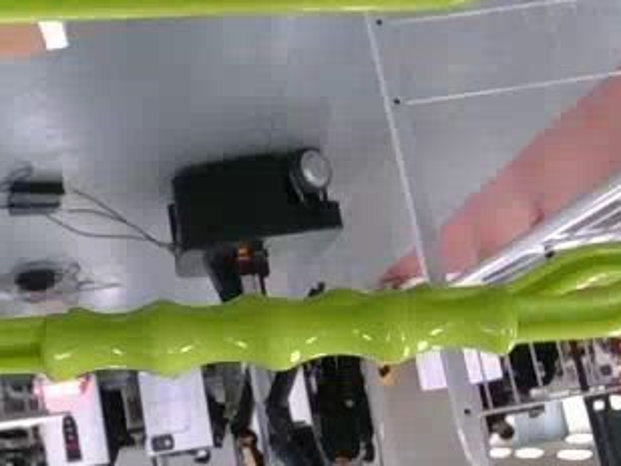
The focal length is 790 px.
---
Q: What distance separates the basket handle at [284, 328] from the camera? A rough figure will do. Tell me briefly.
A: About 16 cm.
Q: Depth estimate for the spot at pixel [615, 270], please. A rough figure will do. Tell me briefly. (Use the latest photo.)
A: Somewhere near 19 cm.
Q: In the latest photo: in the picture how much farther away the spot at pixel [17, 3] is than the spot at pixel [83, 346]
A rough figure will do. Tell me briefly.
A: Something like 18 cm.
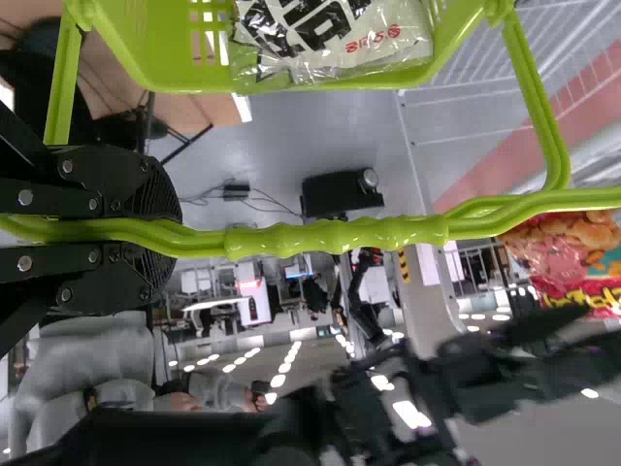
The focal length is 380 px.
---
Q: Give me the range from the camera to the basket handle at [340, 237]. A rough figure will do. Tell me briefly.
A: Estimated at 18 cm.
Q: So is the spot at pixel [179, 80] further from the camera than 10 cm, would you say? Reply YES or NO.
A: YES
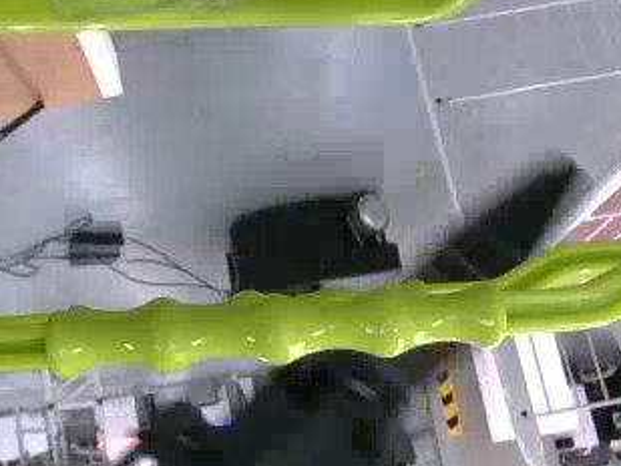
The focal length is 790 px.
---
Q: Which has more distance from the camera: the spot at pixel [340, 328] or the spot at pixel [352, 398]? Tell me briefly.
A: It would be the spot at pixel [352, 398].
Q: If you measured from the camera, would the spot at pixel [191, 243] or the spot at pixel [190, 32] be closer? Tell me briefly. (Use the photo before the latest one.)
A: Closer: the spot at pixel [191, 243]
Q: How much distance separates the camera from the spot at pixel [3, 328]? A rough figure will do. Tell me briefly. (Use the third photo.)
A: About 16 cm.
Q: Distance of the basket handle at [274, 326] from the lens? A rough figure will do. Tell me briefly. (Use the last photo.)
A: Around 17 cm.
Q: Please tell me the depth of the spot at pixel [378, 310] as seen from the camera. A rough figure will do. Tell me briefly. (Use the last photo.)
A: About 17 cm.
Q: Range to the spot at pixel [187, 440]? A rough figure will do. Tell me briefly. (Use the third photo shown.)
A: Roughly 28 cm from the viewpoint.
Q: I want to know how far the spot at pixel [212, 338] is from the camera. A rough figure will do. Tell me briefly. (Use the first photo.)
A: 16 cm.
